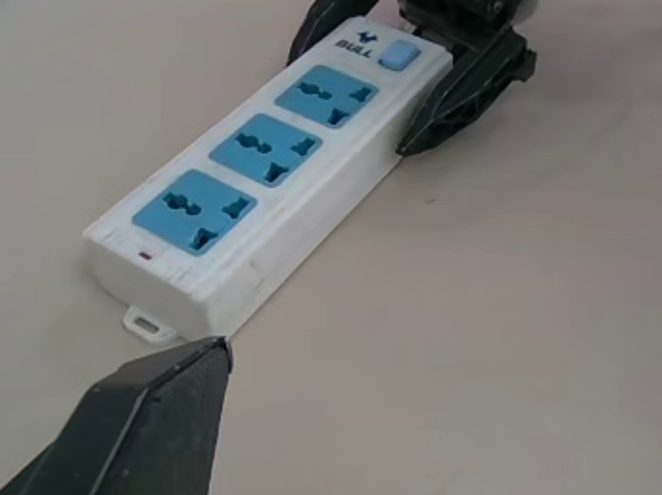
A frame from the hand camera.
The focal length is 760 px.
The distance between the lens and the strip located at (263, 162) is 12 inches.
